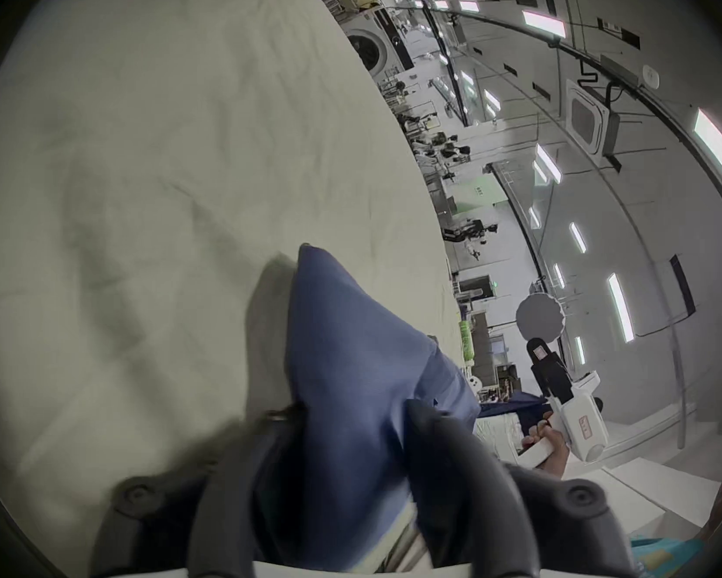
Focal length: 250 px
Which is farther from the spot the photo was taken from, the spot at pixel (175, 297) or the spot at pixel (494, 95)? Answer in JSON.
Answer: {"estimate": "spot at pixel (494, 95)"}
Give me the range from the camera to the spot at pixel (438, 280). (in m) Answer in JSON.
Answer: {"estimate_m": 0.65}
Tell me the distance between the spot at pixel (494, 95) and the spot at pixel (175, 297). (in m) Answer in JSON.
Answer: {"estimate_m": 9.42}
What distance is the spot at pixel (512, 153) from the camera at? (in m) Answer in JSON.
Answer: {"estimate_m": 6.04}
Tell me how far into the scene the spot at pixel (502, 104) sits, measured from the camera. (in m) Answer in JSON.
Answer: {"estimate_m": 5.69}
